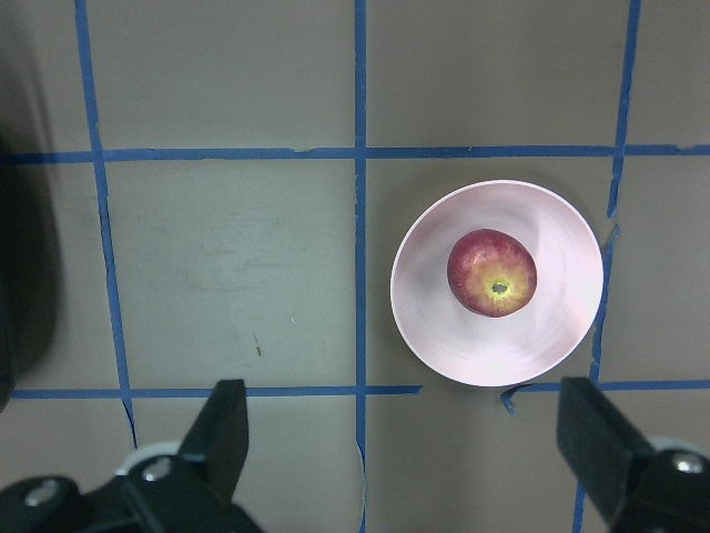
As for pixel (93, 293) and pixel (559, 440), the farther away is pixel (93, 293).
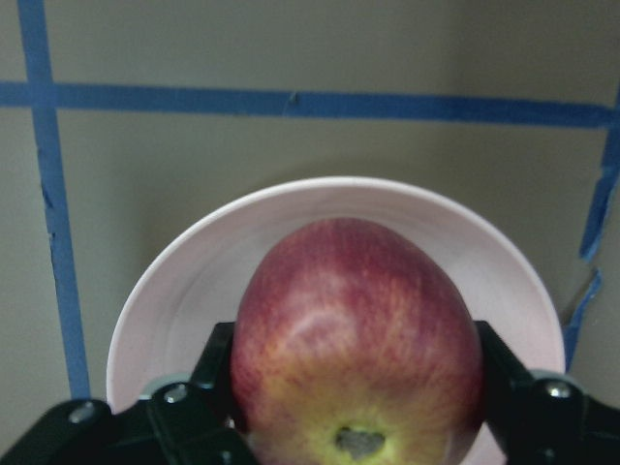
As for pixel (586, 354) and pixel (378, 359), the farther away is pixel (586, 354).
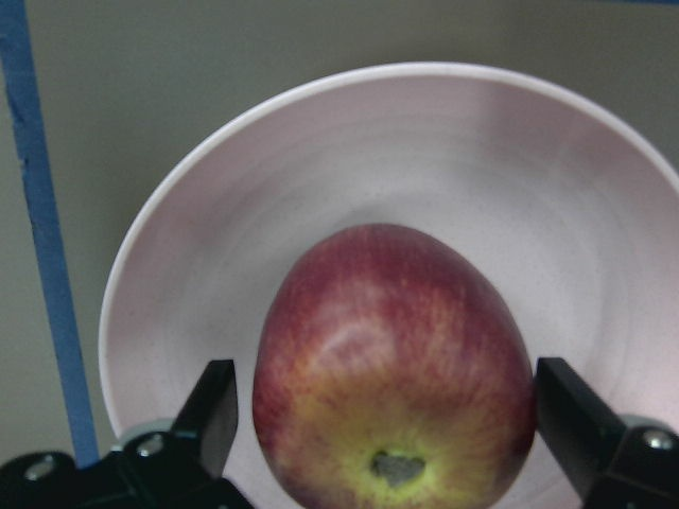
As for pixel (541, 457) and pixel (313, 111), the farther away is pixel (541, 457).
